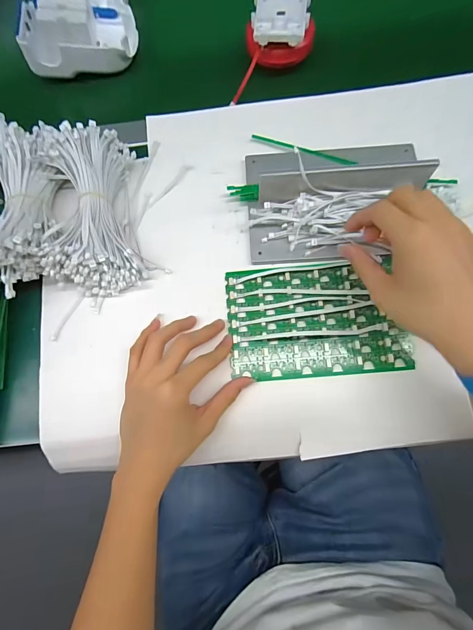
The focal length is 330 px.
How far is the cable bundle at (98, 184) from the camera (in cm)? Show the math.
Opposite edges: (94, 120), (97, 301)
True size ≈ 20.0 cm
Size in the image = √((97 - 94)² + (301 - 120)²) = 181 px
Distance from the camera = focal length × true size / size in the image = 330 × 20.0 / 181 = 36.5 cm
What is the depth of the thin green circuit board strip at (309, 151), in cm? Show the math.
Opposite edges: (251, 135), (355, 164)
True size ≈ 13.0 cm
Size in the image = √((355 - 251)² + (164 - 135)²) = 108 px
Distance from the camera = focal length × true size / size in the image = 330 × 13.0 / 108 = 39.7 cm
